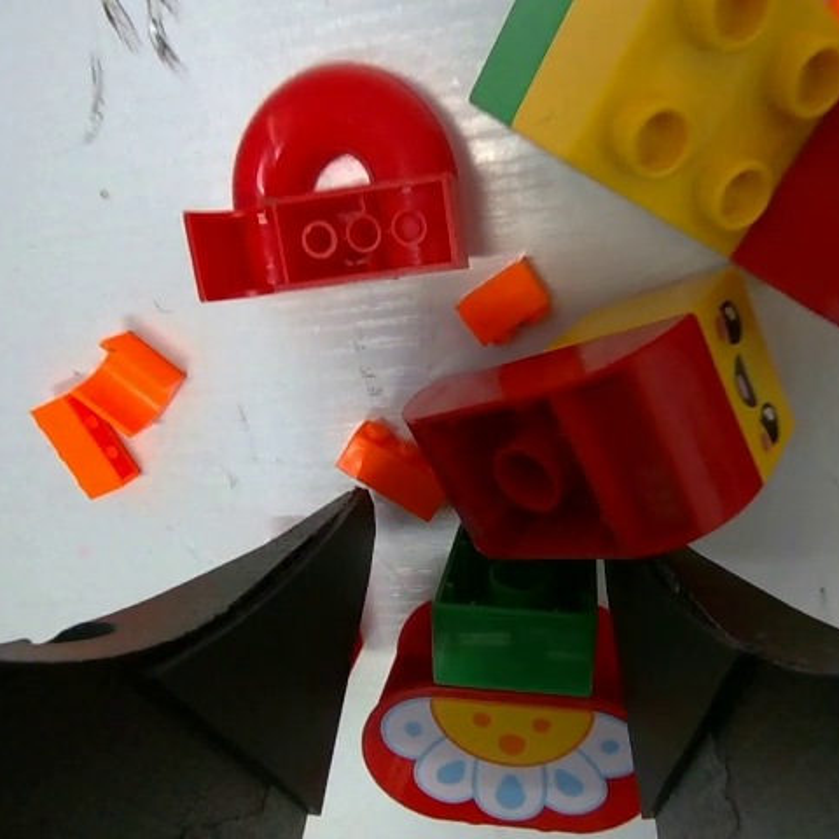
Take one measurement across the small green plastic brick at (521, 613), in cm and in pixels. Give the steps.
Real size: about 3.1 cm
Edges: (433, 606), (597, 619)
Size in pixels = sqrt((597 - 433)^2 + (619 - 606)^2) = 165 px
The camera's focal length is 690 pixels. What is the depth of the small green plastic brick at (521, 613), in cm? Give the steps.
Depth = focal length * real size / size in pixels = 690 * 3.1 / 165 = 13.0 cm
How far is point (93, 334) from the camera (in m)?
0.150
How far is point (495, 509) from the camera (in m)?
0.125
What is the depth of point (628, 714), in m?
0.127
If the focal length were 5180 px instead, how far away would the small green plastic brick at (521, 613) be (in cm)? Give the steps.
Depth = focal length * real size / size in pixels = 5180 * 3.1 / 165 = 97.3 cm
